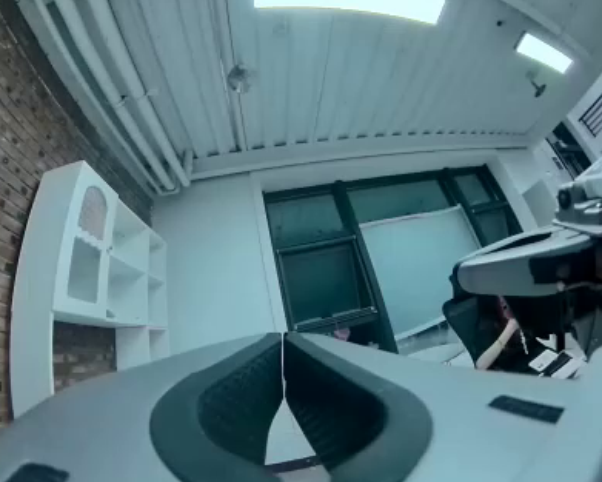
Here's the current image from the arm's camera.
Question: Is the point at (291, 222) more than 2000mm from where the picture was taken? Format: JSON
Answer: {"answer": true}

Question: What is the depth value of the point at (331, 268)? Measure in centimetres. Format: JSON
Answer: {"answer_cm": 237.8}

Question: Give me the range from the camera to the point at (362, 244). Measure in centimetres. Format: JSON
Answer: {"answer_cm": 234.7}

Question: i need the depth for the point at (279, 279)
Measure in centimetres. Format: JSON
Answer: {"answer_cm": 209.4}

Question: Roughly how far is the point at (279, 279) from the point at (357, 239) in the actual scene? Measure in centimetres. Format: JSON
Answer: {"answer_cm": 90.2}

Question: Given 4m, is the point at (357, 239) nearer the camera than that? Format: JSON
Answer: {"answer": true}

